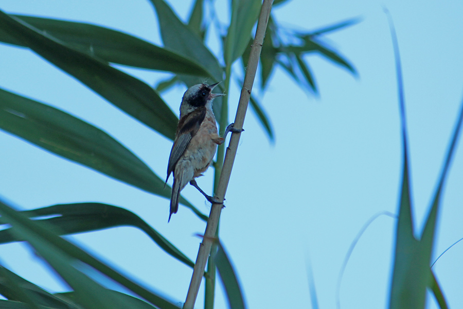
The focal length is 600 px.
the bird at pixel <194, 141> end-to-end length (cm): 10.0
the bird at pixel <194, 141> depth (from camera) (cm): 42.3
